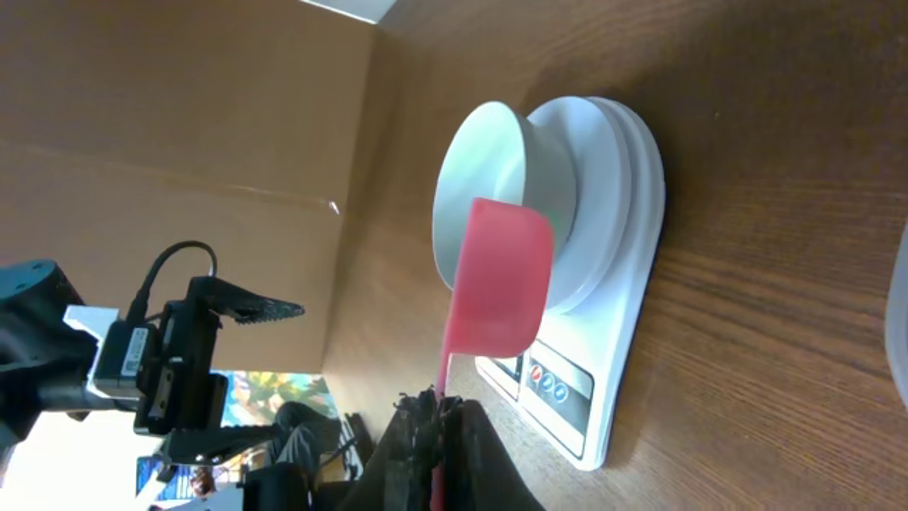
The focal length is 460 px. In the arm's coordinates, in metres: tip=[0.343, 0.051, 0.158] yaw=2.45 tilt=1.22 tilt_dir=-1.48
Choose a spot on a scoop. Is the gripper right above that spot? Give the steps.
Scoop: at (495, 277)
Going straight down, the gripper lands at: (862, 414)
Offset right in the image ≈ -0.003 m
Offset up in the image ≈ 0.034 m
Image right, in the arm's axes = (cos(yaw), sin(yaw)) = (cos(2.45), sin(2.45)) = (-0.770, 0.638)
Image up, in the arm's axes = (-sin(yaw), cos(yaw)) = (-0.638, -0.770)
Move = offset right × image right + offset up × image up = -0.003 × (-0.770, 0.638) + 0.034 × (-0.638, -0.770) = (-0.019, -0.028) m
New position = tip + move = (0.343, 0.051) + (-0.019, -0.028) = (0.324, 0.023) m
Length of the move = √((-0.019)² + (-0.028)²) = 0.034 m
Lined up (within 0.02 m)? 0.034 ≥ 0.02, so no
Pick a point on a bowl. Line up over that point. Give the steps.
Bowl: at (490, 171)
Going straight down, the gripper lands at: (862, 414)
Offset right in the image ≈ -0.169 m
Offset up in the image ≈ 0.165 m
Image right, in the arm's axes = (cos(yaw), sin(yaw)) = (cos(2.45), sin(2.45)) = (-0.770, 0.638)
Image up, in the arm's axes = (-sin(yaw), cos(yaw)) = (-0.638, -0.770)
Move = offset right × image right + offset up × image up = -0.169 × (-0.770, 0.638) + 0.165 × (-0.638, -0.770) = (0.025, -0.235) m
New position = tip + move = (0.343, 0.051) + (0.025, -0.235) = (0.368, -0.184) m
Length of the move = √(0.025² + (-0.235)²) = 0.236 m
Lined up before moving (within 0.02 m)? 0.236 ≥ 0.02, so no
